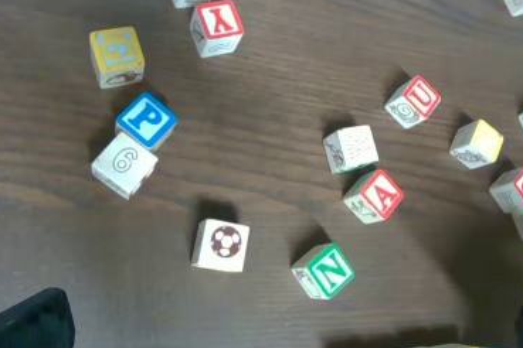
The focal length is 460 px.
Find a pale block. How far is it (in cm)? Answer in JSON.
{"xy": [223, 236], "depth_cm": 30.5}
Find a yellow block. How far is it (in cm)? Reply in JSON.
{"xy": [115, 48], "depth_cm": 31.1}
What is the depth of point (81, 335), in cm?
28.7
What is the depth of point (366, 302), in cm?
36.3
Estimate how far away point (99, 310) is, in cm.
29.4
